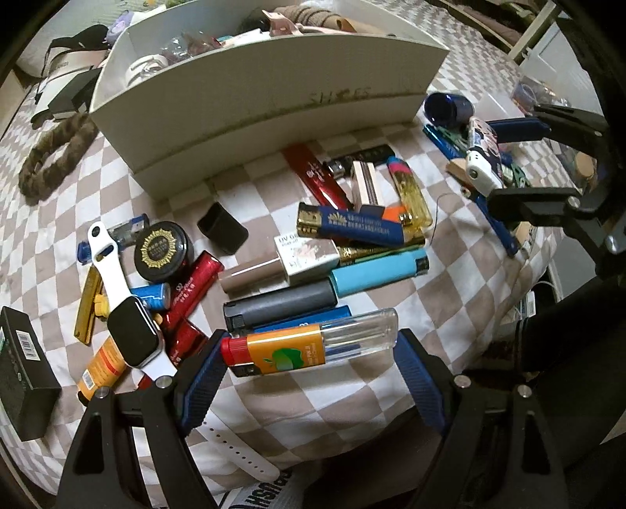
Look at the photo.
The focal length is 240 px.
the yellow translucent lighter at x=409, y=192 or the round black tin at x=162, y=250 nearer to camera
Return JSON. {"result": "round black tin"}
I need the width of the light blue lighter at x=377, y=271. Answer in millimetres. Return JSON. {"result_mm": 20}
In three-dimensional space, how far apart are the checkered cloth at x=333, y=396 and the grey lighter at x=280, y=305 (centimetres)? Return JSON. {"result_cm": 7.1}
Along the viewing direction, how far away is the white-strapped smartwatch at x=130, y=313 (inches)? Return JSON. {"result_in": 4.8}
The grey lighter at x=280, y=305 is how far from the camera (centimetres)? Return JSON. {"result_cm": 14.8}
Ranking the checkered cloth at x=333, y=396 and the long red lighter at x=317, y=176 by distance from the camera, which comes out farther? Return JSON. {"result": "long red lighter"}
